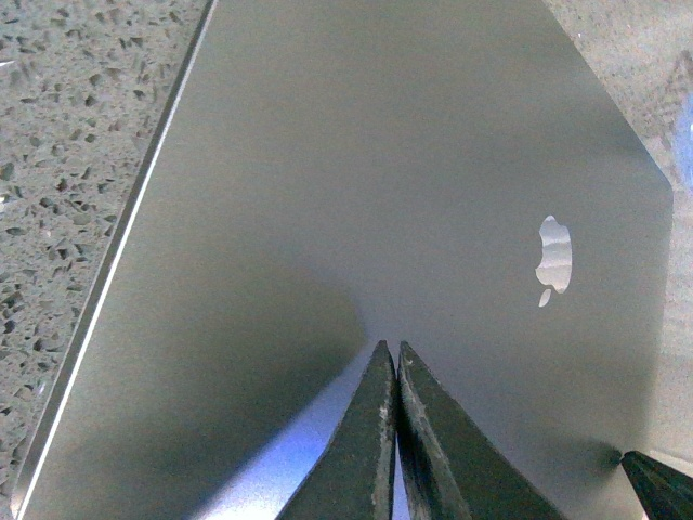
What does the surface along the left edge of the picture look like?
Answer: It is grey and speckled with darker, irregular chips.
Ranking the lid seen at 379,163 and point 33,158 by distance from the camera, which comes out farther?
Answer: lid seen at 379,163
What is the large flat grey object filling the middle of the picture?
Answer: It is a grey Apple laptop with its lid facing the camera.
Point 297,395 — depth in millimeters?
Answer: 97
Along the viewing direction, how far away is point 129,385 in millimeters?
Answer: 76
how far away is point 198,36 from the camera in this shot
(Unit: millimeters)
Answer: 87
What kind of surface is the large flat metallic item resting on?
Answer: A speckled grey stone-like surface
